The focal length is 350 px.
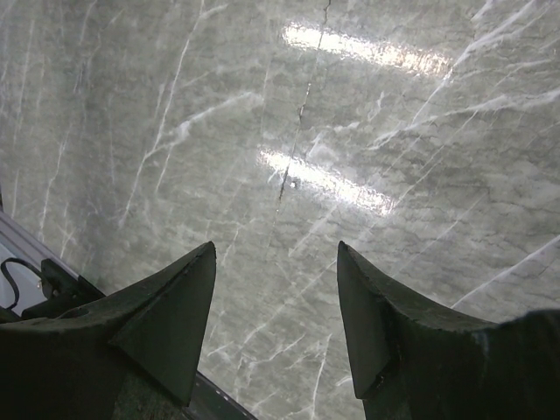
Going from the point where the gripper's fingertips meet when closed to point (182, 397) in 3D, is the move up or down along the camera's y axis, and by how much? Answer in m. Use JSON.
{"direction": "down", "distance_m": 0.039}

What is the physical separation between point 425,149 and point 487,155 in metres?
0.03

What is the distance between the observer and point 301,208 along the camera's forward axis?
0.27 metres

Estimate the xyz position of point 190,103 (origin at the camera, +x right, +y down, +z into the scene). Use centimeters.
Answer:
(-8.5, -9.2, 30.2)

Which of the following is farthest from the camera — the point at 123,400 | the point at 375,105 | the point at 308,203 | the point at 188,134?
the point at 188,134

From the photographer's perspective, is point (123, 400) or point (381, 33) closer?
point (123, 400)

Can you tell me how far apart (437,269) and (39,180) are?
1.713 ft

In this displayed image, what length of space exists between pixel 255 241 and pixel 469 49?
8.14 inches

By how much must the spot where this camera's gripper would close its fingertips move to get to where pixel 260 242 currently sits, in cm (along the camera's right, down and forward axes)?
(-1.8, 1.1, 14.9)

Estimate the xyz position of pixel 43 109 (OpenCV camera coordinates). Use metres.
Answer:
(-0.309, -0.125, 0.431)

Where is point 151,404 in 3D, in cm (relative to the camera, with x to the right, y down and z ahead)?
(-3.3, 4.7, 8.2)

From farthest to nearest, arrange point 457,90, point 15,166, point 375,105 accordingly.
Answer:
point 15,166
point 375,105
point 457,90

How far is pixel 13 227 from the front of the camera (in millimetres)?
566

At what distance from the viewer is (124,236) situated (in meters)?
0.40

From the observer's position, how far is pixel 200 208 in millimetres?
326

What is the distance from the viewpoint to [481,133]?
0.20 meters

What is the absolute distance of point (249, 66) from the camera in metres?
0.26

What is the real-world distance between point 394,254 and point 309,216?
2.70 inches

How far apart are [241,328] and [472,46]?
0.29 metres

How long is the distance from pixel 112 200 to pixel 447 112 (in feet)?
1.18

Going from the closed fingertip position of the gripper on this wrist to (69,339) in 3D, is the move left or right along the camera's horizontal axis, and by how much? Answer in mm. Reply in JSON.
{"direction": "left", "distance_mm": 27}

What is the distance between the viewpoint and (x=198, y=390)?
395 mm

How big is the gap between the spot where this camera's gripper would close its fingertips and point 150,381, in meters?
0.08

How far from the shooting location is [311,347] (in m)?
0.30

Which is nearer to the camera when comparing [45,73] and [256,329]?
[256,329]

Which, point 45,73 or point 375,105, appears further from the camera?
point 45,73

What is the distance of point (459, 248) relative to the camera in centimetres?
21.6
